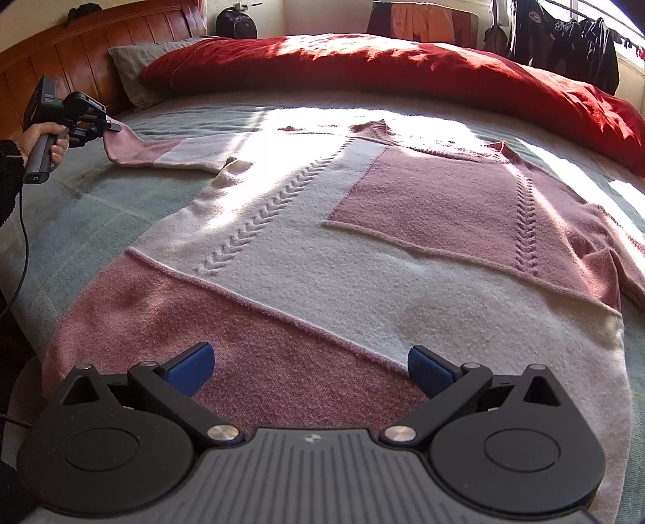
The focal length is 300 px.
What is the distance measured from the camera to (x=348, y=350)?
16.6cm

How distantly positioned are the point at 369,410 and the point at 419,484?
0.11 metres

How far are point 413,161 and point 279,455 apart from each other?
0.34 metres

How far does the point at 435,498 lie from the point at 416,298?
0.522 feet

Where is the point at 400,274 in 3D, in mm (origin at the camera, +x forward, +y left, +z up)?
(204, -61, 2)

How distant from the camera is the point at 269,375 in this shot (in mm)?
161

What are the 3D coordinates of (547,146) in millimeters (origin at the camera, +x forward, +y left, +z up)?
(418, -465, 259)

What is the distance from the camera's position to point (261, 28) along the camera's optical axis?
1692mm

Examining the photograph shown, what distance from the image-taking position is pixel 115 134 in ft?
1.34

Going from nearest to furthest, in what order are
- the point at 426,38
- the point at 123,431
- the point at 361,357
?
the point at 123,431 < the point at 361,357 < the point at 426,38

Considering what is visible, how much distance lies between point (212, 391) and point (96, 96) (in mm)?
1369

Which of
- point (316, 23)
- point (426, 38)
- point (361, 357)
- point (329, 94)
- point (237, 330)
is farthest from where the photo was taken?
point (316, 23)

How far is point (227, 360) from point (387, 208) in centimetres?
18.1

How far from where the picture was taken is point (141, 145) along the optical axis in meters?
0.46

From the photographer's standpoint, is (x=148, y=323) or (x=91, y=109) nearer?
(x=148, y=323)

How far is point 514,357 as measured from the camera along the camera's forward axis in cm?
14.9

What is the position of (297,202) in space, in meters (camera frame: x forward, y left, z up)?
(0.275, 0.014, 0.069)

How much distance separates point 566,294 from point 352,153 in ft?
0.93

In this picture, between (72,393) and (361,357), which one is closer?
(72,393)

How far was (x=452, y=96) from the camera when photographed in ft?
1.79

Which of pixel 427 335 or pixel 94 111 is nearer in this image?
pixel 427 335

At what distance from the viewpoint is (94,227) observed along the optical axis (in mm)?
298

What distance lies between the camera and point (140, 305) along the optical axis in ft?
0.67
